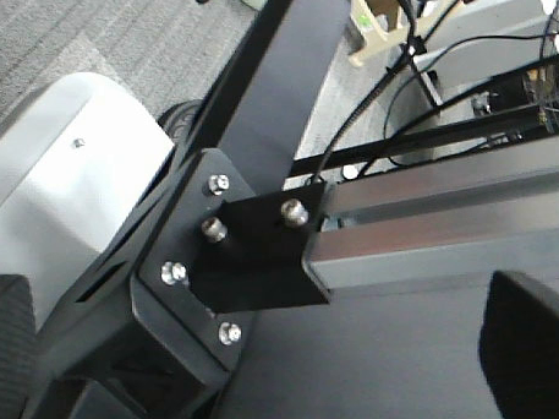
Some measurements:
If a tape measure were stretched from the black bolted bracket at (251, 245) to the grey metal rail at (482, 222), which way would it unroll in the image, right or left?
right
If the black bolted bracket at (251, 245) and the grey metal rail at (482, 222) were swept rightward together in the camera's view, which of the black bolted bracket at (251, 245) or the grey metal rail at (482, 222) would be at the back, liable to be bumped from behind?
the black bolted bracket
